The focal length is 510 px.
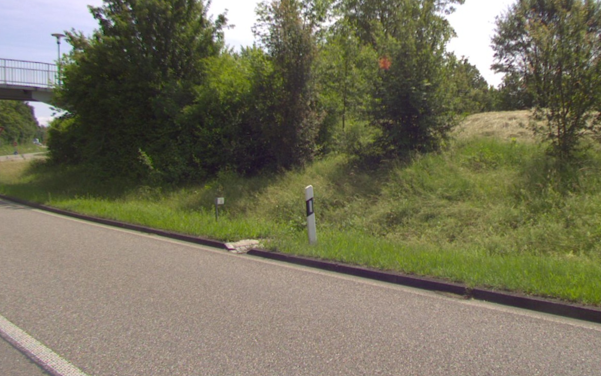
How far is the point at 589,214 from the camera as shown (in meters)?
7.76

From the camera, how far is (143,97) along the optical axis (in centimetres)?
2094

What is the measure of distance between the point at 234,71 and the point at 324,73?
3.97 meters

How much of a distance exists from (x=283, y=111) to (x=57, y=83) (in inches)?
621

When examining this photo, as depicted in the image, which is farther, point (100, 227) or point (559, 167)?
point (100, 227)

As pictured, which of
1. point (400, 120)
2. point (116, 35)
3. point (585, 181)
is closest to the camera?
point (585, 181)

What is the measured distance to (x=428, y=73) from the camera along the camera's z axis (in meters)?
13.3

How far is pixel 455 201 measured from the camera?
30.8 feet

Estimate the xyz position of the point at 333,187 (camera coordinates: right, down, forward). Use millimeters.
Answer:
(775, -21, 11761)

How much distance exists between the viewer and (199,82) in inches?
825

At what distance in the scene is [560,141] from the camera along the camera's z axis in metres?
10.3

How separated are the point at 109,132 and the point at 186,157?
7628 millimetres

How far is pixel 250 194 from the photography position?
1367 centimetres

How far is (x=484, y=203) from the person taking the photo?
922 centimetres

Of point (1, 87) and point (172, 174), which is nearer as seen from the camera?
point (172, 174)

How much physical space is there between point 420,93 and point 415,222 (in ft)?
13.8

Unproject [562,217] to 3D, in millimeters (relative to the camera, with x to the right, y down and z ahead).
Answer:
(4189, 474, 7877)

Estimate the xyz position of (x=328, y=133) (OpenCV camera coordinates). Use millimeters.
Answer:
(959, -1788, 17365)

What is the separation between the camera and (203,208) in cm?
1420

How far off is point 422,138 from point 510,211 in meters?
4.72

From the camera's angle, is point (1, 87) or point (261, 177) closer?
point (261, 177)

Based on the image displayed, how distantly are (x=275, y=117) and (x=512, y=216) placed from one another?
9.14 meters

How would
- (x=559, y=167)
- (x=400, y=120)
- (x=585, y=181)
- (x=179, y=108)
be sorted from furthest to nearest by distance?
(x=179, y=108), (x=400, y=120), (x=559, y=167), (x=585, y=181)
